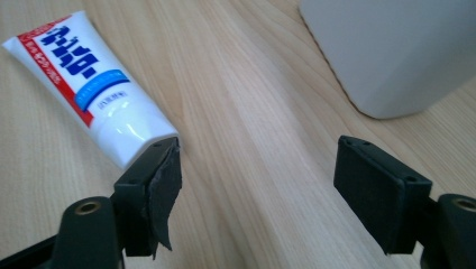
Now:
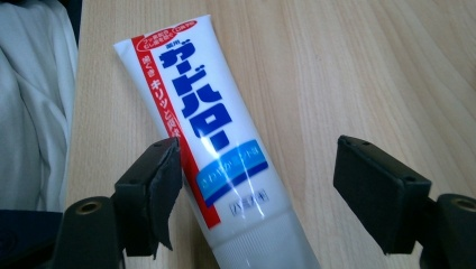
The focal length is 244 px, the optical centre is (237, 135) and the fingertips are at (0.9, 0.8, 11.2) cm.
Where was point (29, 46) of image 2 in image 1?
out of view
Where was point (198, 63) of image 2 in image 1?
[72, 36]
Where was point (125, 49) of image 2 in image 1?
[12, 44]
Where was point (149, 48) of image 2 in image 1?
[32, 37]
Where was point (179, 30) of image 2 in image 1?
[56, 22]
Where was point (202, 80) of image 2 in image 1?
[76, 44]
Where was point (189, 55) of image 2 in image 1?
[65, 34]
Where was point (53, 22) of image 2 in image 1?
out of view
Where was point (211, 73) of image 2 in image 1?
[83, 39]
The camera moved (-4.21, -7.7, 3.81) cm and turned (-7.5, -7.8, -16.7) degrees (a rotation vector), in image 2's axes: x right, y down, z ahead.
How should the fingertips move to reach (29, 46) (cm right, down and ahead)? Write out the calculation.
In image 1: out of view, so can't triangulate
Depth by eye ~ 18.7 cm
Right of the camera = (x - centre x) * depth / focal length = (29 - 237) * 18.7 / 244 = -15.9 cm
Down from the camera = (y - centre y) * depth / focal length = (46 - 135) * 18.7 / 244 = -6.8 cm
Offset = (right, down, depth) - fingertips = (-15.9, -6.8, 18.7) - (0.9, 0.8, 11.2) = (-16.8, -7.6, 7.5) cm
Between the fingers? no
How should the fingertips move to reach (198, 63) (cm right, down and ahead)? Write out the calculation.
In image 1: (72, 36)
Lens distortion: small
With the camera's turn undone = (72, 36) rotated by (7.5, 7.8, 16.7) degrees = (145, -34)
Parallax in y = -34 - 63 = -97 px
Pixels from centre = -34 - 135 = -169 px
Depth = (focal length * move down - pixels from centre * move ahead) / parallax = (244 * (-7.7) - (-169) * 3.81) / (-97) = (-1878.8 - (-643.89)) / (-97) = -1234.91 / (-97) = 12.7 cm
Right of the camera = (x - centre x) * depth / focal length = (198 - 237) * 12.7 / 244 = -2.0 cm
Down from the camera = (y - centre y) * depth / focal length = (63 - 135) * 12.7 / 244 = -3.7 cm
Offset = (right, down, depth) - fingertips = (-2.0, -3.7, 12.7) - (0.9, 0.8, 11.2) = (-2.9, -4.5, 1.5) cm
Between the fingers? no
